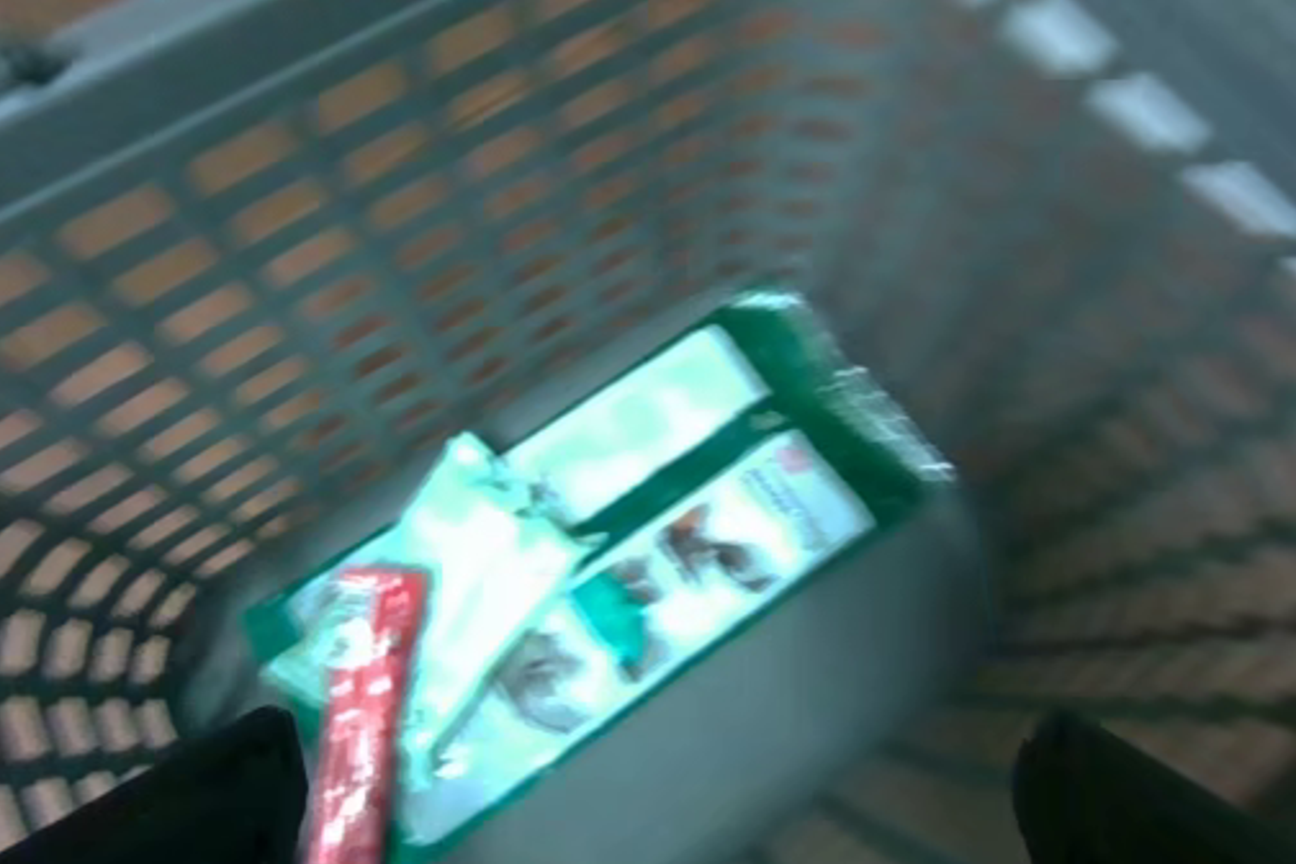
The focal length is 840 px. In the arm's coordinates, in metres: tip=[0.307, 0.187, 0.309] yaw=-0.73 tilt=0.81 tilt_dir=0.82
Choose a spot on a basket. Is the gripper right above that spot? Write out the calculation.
Basket: at (315, 230)
Where the gripper would land: (635, 768)
Gap right in the picture ≈ -0.107 m
Gap up in the picture ≈ 0.165 m
Picture right, in the arm's axes = (cos(yaw), sin(yaw)) = (cos(-0.73), sin(-0.73)) = (0.745, -0.667)
Picture up, in the arm's axes = (-sin(yaw), cos(yaw)) = (0.667, 0.745)
Move = gap right · picture right + gap up · picture up = -0.107 · (0.745, -0.667) + 0.165 · (0.667, 0.745) = (0.030, 0.194) m
Goal = tip + move = (0.307, 0.187) + (0.030, 0.194) = (0.337, 0.381) m
Distance to move = √(0.030² + 0.194²) = 0.196 m
Lined up (within 0.02 m)? 0.196 ≥ 0.02, so no
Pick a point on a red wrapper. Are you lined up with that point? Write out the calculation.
Red wrapper: at (376, 639)
Where the gripper would land: (635, 768)
Gap right in the picture ≈ -0.107 m
Gap up in the picture ≈ 0.049 m
Picture right, in the arm's axes = (cos(yaw), sin(yaw)) = (cos(-0.73), sin(-0.73)) = (0.745, -0.667)
Picture up, in the arm's axes = (-sin(yaw), cos(yaw)) = (0.667, 0.745)
Move = gap right · picture right + gap up · picture up = -0.107 · (0.745, -0.667) + 0.049 · (0.667, 0.745) = (-0.047, 0.108) m
Goal = tip + move = (0.307, 0.187) + (-0.047, 0.108) = (0.260, 0.295) m
Distance to move = √((-0.047)² + 0.108²) = 0.118 m
Lined up (within 0.02 m)? 0.118 ≥ 0.02, so no
